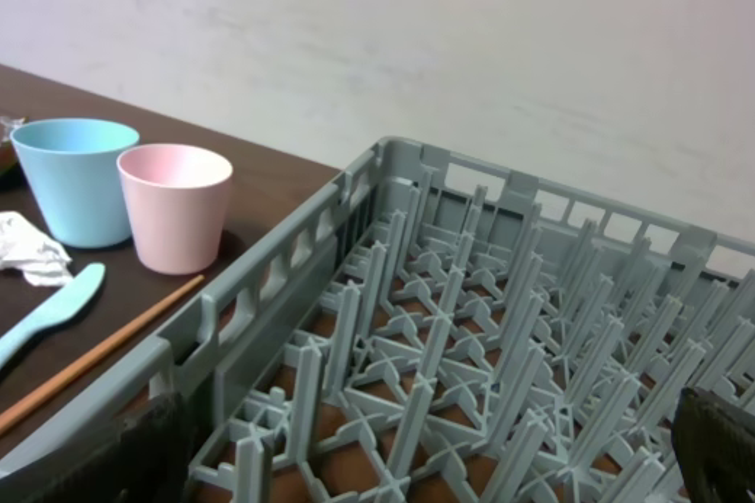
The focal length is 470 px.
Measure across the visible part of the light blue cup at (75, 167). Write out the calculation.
Real size ≈ 10.0 cm
Edges: (75, 119), (75, 246)
Size in the image = 246 - 119 = 127 px
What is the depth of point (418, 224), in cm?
47.1
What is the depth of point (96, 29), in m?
0.612
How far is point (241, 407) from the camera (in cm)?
26.9
